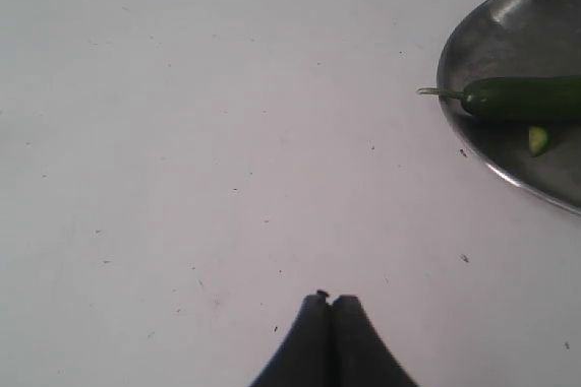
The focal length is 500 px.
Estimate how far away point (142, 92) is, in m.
0.400
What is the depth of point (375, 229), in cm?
26.7
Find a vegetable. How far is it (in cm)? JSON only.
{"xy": [556, 93], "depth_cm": 27.8}
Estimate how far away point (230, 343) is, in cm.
23.4
